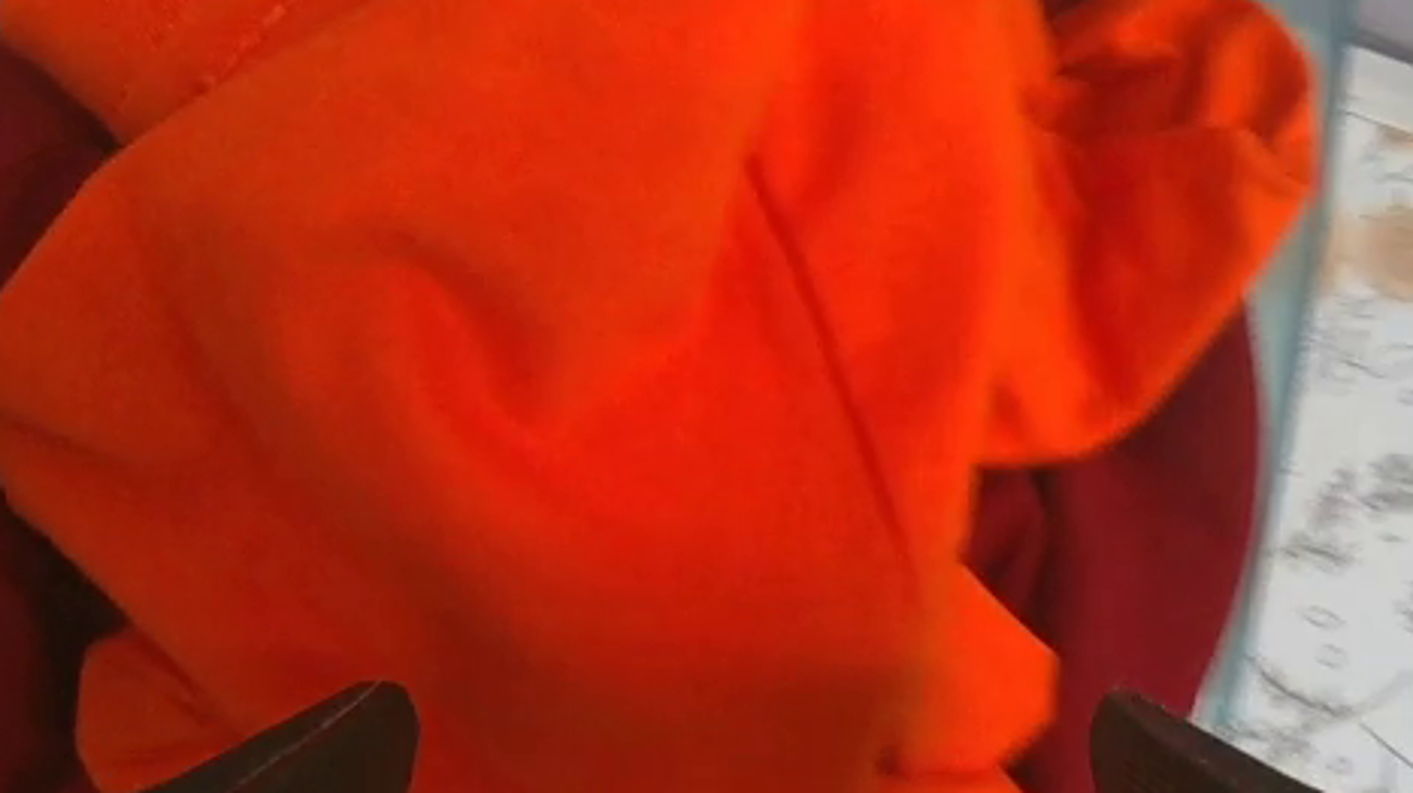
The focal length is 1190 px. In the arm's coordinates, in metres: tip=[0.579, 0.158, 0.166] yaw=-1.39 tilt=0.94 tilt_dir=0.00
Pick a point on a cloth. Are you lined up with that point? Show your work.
Cloth: pixel (618, 470)
Where the gripper would land if lowered straight down: (703, 700)
Error right in the picture ≈ -0.013 m
Error up in the picture ≈ 0.034 m
Picture right, in the arm's axes = (cos(yaw), sin(yaw)) = (cos(-1.39), sin(-1.39)) = (0.180, -0.984)
Picture up, in the arm's axes = (-sin(yaw), cos(yaw)) = (0.984, 0.180)
Move = error right × picture right + error up × picture up = -0.013 × (0.180, -0.984) + 0.034 × (0.984, 0.180) = (0.031, 0.019) m
Target = tip + move = (0.579, 0.158) + (0.031, 0.019) = (0.610, 0.177) m
Distance to move = √(0.031² + 0.019²) = 0.036 m
Lined up (within 0.02 m)? 0.036 ≥ 0.02, so no
